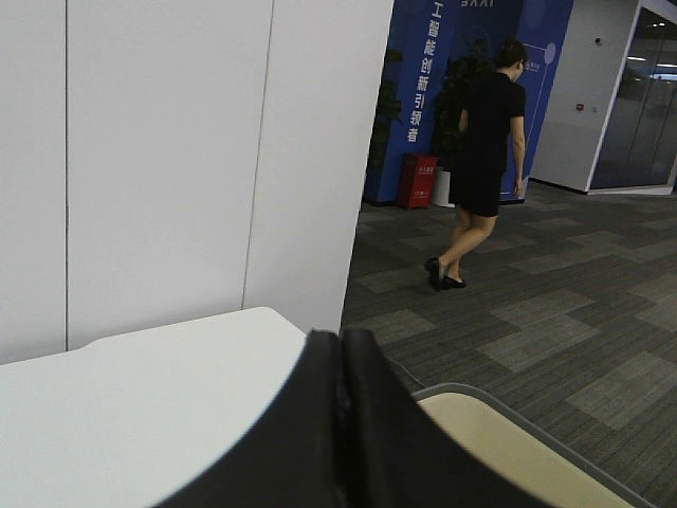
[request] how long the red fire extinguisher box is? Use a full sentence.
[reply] Lengthwise, the red fire extinguisher box comes in at around 552 millimeters.
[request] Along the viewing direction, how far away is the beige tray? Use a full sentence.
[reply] The image puts the beige tray at a depth of 654 millimeters.
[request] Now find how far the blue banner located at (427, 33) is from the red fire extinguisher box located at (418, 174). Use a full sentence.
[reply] Between the red fire extinguisher box located at (418, 174) and the blue banner located at (427, 33), the distance is 1382 millimeters.
